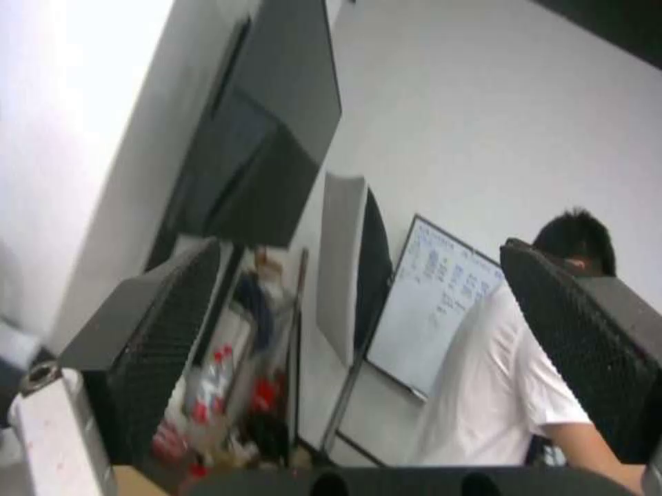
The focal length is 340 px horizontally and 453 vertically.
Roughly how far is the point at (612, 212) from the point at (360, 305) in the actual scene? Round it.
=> Roughly 217 centimeters.
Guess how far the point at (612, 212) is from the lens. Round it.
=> Approximately 247 centimeters.
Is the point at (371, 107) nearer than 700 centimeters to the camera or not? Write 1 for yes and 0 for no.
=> 1
